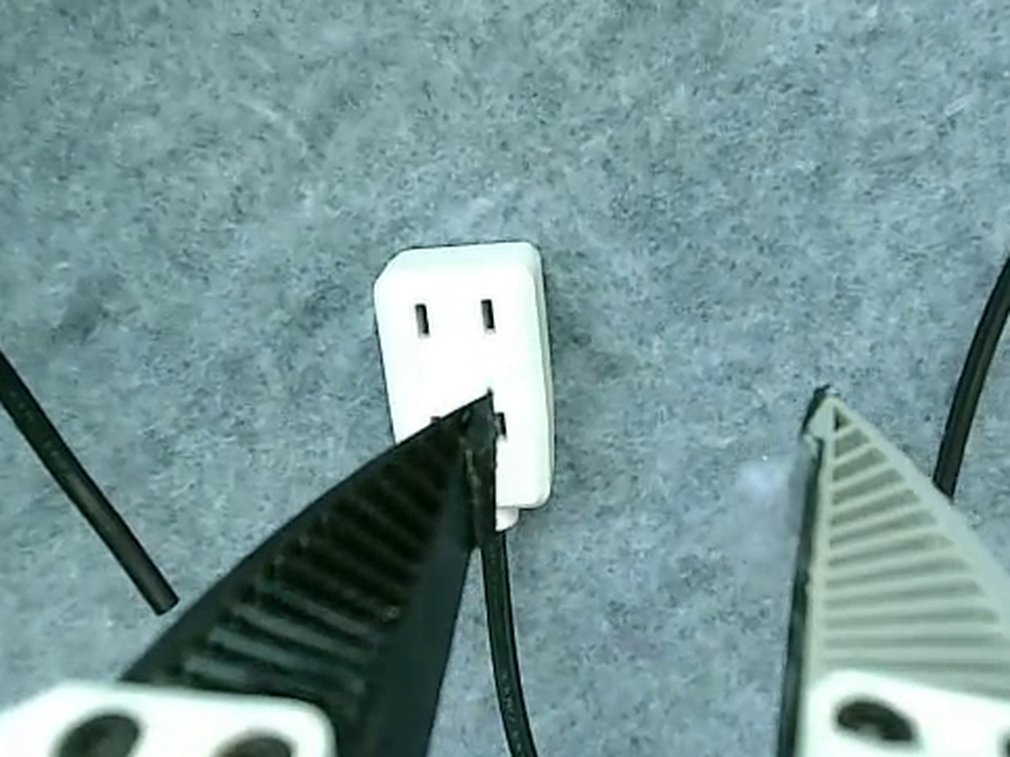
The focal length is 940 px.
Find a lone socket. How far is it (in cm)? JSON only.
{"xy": [467, 356], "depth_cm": 17.2}
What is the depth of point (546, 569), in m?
0.206
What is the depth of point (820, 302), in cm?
18.8
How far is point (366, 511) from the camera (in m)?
0.107
